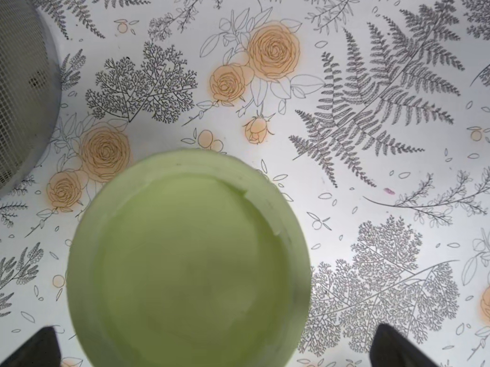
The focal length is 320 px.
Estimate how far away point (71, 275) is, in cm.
10.4
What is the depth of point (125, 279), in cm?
10.5
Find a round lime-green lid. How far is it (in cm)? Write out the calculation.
Location: (188, 279)
Opposite edges: (66, 288), (311, 276)
Span in pixels = sqrt((311 - 66)**2 + (288 - 276)**2) = 245 px
Actual span ~ 7.9 cm
Distance from the camera = focal length * actual span / span in pixels = 320 * 7.9 / 245 = 10.3 cm
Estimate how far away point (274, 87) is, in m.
0.241
